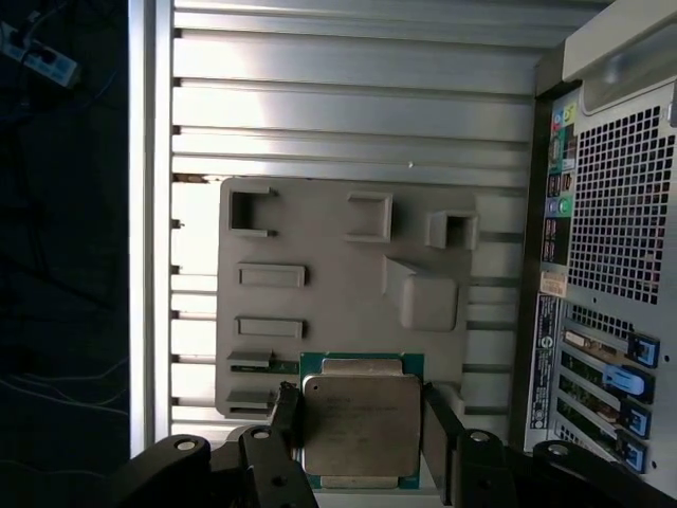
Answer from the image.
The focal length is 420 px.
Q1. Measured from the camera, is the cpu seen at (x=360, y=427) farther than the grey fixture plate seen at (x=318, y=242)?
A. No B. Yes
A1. A

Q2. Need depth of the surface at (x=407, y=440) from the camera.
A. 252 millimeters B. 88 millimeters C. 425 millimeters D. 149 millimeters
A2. D

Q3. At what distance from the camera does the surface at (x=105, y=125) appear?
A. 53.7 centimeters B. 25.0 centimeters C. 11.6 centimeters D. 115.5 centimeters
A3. D

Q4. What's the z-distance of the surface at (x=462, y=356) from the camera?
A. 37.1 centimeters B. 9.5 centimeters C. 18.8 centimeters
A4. A

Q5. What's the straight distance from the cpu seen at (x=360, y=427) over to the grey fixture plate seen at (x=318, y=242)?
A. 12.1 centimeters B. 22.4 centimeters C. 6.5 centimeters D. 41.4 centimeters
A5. B

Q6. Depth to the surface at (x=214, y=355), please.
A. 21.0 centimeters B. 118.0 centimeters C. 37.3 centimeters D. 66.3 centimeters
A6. C

